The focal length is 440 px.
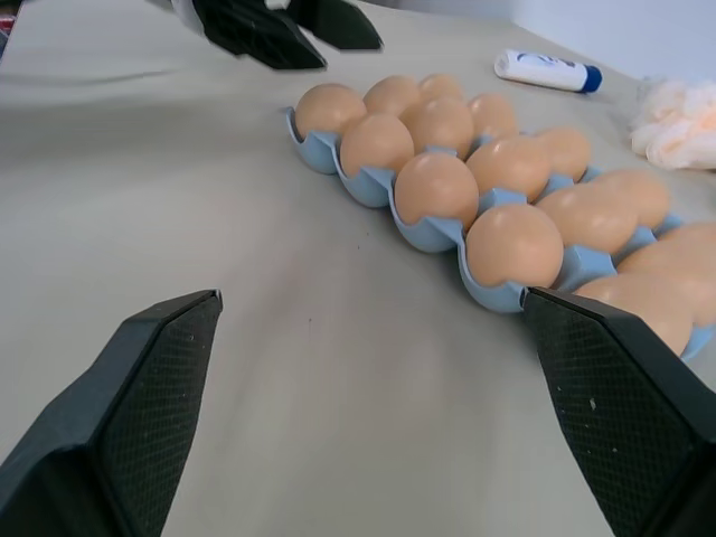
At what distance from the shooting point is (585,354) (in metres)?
0.078

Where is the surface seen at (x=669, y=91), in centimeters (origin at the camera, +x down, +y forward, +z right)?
(-16.7, 41.6, 30.2)

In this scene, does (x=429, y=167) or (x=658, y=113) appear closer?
(x=429, y=167)

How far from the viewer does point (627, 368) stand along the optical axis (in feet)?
0.220

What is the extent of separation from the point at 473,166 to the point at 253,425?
6.90 inches

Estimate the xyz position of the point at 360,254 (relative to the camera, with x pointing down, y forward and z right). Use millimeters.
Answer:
(-7, 228, 5)

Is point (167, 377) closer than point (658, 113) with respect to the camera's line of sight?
Yes

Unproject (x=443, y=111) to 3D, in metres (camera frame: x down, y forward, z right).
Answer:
(-0.093, 0.262, 0.055)

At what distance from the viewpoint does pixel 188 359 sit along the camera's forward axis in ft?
0.271

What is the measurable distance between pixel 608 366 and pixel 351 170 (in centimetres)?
18.5

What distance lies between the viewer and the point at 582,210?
0.211 metres

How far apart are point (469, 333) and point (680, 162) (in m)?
0.342

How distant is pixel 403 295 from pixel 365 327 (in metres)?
0.030

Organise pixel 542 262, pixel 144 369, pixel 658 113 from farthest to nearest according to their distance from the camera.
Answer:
pixel 658 113 → pixel 542 262 → pixel 144 369

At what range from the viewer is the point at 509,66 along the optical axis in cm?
52.1

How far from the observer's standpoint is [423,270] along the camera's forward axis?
228mm

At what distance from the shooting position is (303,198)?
0.258 m

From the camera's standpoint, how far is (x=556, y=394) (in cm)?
9.0

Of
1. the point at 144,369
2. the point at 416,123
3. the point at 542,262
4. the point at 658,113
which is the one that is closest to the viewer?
the point at 144,369

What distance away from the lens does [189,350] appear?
0.274 feet

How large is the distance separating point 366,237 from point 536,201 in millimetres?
94

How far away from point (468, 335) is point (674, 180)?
1.017 ft

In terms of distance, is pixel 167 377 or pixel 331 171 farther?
pixel 331 171
